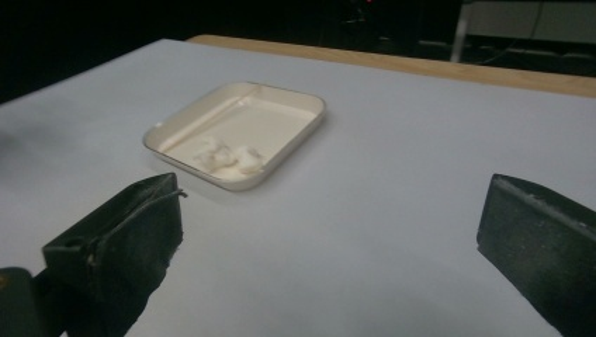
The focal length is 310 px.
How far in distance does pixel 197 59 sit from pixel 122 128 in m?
0.21

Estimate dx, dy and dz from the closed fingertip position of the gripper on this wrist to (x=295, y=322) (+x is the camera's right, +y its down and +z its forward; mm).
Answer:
(-10, 80, 58)

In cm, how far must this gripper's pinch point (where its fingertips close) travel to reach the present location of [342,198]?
12.9

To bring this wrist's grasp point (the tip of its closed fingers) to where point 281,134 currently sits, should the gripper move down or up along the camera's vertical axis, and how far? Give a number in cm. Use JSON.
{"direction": "up", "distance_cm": 4.1}

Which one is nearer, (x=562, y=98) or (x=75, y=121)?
(x=562, y=98)

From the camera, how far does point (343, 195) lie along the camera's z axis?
24.0 cm

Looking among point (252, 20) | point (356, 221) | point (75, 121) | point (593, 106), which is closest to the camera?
point (356, 221)

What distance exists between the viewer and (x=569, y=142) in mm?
254

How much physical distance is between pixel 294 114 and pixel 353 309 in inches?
8.71

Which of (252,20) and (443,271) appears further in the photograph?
(252,20)

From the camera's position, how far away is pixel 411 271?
0.18 metres

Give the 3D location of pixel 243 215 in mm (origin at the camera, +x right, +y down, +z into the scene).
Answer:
(-41, 37, 236)

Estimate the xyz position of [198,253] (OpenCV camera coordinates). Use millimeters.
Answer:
(-69, 60, 215)

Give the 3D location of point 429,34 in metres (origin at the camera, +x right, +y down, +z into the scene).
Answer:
(0.706, -0.717, 1.624)

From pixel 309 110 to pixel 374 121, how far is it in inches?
2.80

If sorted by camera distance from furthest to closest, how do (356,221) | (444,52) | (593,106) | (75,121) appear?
(444,52) → (75,121) → (593,106) → (356,221)

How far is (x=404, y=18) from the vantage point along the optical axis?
1.63m

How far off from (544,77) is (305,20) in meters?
1.41

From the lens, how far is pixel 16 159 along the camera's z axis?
34.1cm

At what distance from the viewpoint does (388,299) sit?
0.17 meters

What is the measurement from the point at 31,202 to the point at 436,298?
0.34 m

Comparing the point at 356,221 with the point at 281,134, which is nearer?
the point at 356,221

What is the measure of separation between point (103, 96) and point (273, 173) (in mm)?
336

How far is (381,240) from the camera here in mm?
204

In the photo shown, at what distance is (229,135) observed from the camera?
0.32 m

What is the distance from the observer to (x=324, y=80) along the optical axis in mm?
399

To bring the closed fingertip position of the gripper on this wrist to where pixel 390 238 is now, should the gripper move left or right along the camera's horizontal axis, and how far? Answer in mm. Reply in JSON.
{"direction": "right", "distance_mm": 53}
